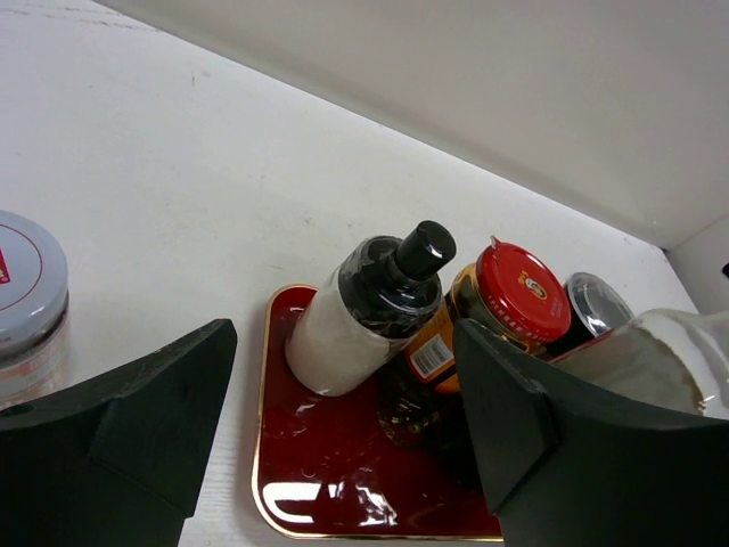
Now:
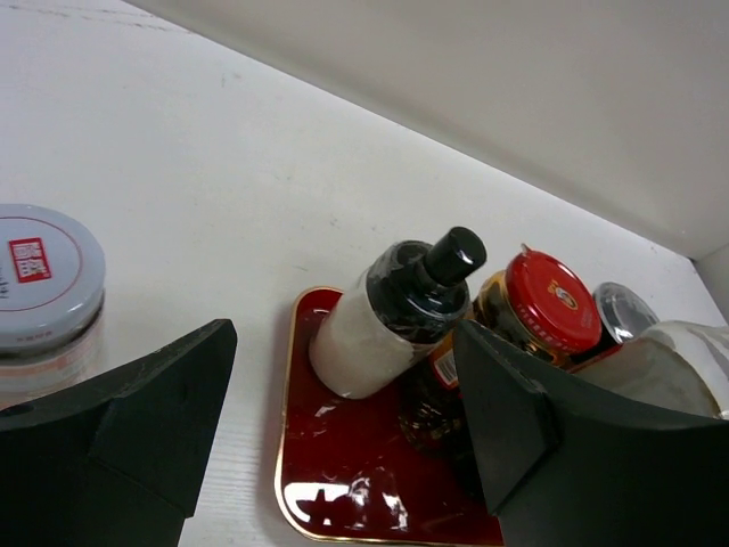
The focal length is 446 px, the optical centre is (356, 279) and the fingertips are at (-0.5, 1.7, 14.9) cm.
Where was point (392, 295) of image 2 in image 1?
[364, 291]
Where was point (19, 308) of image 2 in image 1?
out of view
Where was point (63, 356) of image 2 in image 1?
[26, 362]
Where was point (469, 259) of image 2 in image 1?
[439, 253]
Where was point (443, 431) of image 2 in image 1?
[422, 424]
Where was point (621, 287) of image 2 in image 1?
[592, 277]
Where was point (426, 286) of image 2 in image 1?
[397, 281]
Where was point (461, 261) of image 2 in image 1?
[431, 255]
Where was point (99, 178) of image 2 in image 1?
[64, 179]
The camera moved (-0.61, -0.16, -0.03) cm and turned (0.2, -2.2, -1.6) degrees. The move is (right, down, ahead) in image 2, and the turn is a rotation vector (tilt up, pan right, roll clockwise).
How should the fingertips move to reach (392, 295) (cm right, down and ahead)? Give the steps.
Same point in image 1: (364, 291)
Lens distortion: small
Corrected for the turn = (364, 291) rotated by (-0.2, 2.2, 1.6) degrees = (381, 293)
Parallax in x = 381 - 392 = -11 px
Pixels from centre = 381 - 356 = 25 px
Depth = (focal length * move right - pixels from centre * move ahead) / parallax = (446 * (-0.61) - 25 * (-0.03)) / (-11) = (-272.06 - (-0.75)) / (-11) = -271.31 / (-11) = 24.7 cm
Right of the camera = (x - centre x) * depth / focal length = (392 - 356) * 24.7 / 446 = 2.0 cm
Down from the camera = (y - centre y) * depth / focal length = (295 - 279) * 24.7 / 446 = 0.9 cm
Offset = (right, down, depth) - fingertips = (2.0, 0.9, 24.7) - (-0.5, 1.7, 14.9) = (2.5, -0.8, 9.8) cm
Between the fingers? no
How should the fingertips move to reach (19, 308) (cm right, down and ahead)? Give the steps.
Same point in image 1: out of view, so can't triangulate
Estimated depth ≈ 16.4 cm
Right of the camera ≈ -12.6 cm
Down from the camera ≈ 1.1 cm
Offset = (right, down, depth) - fingertips = (-12.6, 1.1, 16.4) - (-0.5, 1.7, 14.9) = (-12.1, -0.6, 1.5) cm
Between the fingers? no
